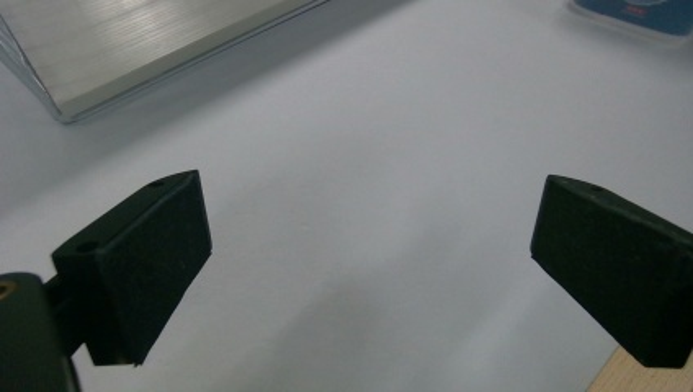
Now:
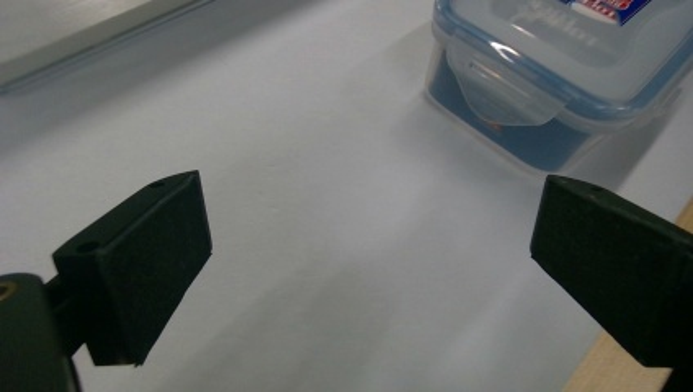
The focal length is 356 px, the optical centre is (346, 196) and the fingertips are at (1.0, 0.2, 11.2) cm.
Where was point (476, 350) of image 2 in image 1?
[485, 360]
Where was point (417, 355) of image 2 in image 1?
[427, 364]
